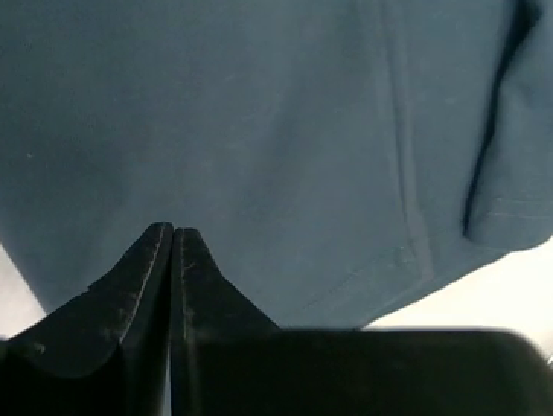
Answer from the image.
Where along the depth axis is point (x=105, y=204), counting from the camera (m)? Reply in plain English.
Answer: The distance from the camera to point (x=105, y=204) is 0.177 meters.
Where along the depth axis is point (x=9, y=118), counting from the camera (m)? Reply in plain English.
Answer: The distance from the camera to point (x=9, y=118) is 0.152 meters.
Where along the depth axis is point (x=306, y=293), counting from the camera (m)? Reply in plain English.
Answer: The distance from the camera to point (x=306, y=293) is 0.230 meters.
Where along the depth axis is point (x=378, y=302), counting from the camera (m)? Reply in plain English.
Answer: The distance from the camera to point (x=378, y=302) is 0.247 meters.
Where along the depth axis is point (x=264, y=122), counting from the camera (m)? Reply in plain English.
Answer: The distance from the camera to point (x=264, y=122) is 0.188 meters.
